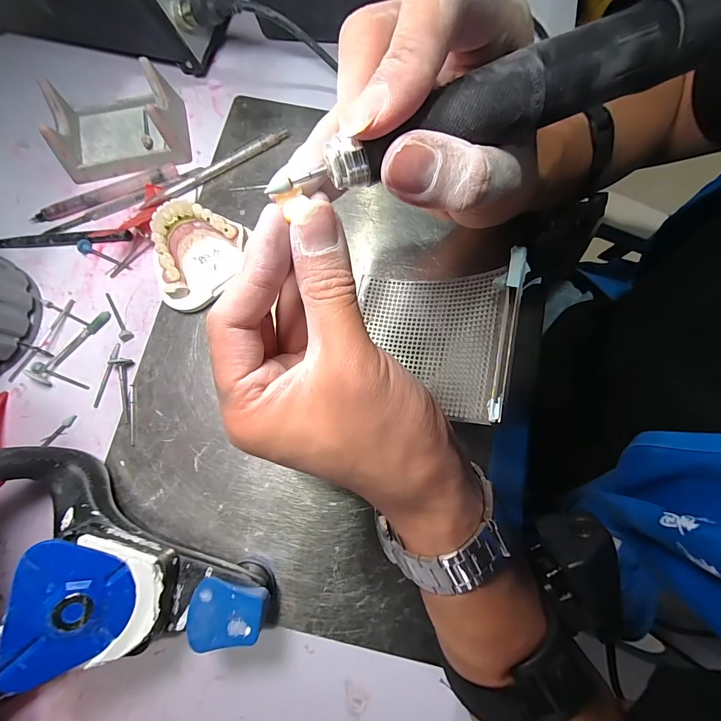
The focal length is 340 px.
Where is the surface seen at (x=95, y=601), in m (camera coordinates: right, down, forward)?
(-0.137, 0.124, 0.175)

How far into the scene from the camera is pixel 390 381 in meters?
0.122

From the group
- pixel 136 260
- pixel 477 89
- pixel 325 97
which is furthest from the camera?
pixel 325 97

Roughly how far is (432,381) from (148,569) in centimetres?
19.7

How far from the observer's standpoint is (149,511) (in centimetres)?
23.6

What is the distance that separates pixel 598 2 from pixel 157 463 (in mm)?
662

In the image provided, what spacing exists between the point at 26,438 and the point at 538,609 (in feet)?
1.120

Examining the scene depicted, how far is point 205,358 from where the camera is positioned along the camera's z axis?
10.14 inches

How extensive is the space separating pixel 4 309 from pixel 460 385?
1.039 feet

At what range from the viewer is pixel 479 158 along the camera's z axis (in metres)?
0.110

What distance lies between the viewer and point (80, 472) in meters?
0.223

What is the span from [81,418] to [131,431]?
40 mm

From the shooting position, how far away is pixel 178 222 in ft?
0.819

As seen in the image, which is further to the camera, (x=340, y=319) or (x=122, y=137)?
(x=122, y=137)

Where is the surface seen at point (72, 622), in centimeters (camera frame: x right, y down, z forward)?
(-14.4, 13.0, 17.0)

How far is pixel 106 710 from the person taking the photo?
21.0cm

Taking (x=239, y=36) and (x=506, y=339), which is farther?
(x=239, y=36)

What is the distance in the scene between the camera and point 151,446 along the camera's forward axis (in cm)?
24.5

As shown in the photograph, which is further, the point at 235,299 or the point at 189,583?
the point at 189,583

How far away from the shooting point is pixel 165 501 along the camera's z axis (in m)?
0.237

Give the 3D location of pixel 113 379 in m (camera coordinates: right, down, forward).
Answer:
(-0.185, 0.014, 0.256)

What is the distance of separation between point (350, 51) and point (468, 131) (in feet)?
0.158

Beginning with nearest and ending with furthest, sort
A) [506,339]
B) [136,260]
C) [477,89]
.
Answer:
[477,89] → [506,339] → [136,260]
